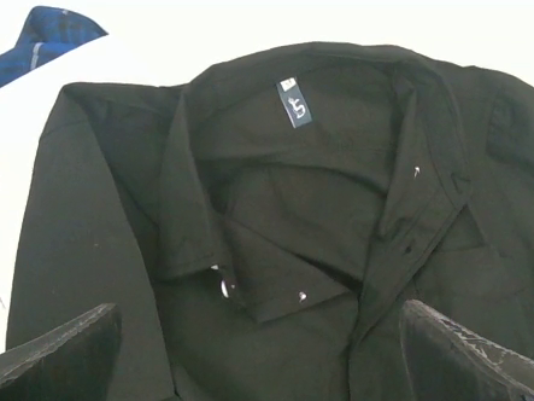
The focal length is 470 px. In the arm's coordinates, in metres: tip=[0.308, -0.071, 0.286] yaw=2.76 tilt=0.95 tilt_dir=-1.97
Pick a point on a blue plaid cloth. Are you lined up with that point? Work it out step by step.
Blue plaid cloth: at (53, 30)
Going straight down, the gripper lands at: (264, 301)
Offset right in the image ≈ -0.173 m
Offset up in the image ≈ 0.219 m
Image right, in the arm's axes = (cos(yaw), sin(yaw)) = (cos(2.76), sin(2.76)) = (-0.928, 0.372)
Image up, in the arm's axes = (-sin(yaw), cos(yaw)) = (-0.372, -0.928)
Move = offset right · image right + offset up · image up = -0.173 · (-0.928, 0.372) + 0.219 · (-0.372, -0.928) = (0.079, -0.268) m
New position = tip + move = (0.308, -0.071) + (0.079, -0.268) = (0.387, -0.339) m
Length of the move = √(0.079² + (-0.268)²) = 0.279 m
Lined up (within 0.02 m)? 0.279 ≥ 0.02, so no
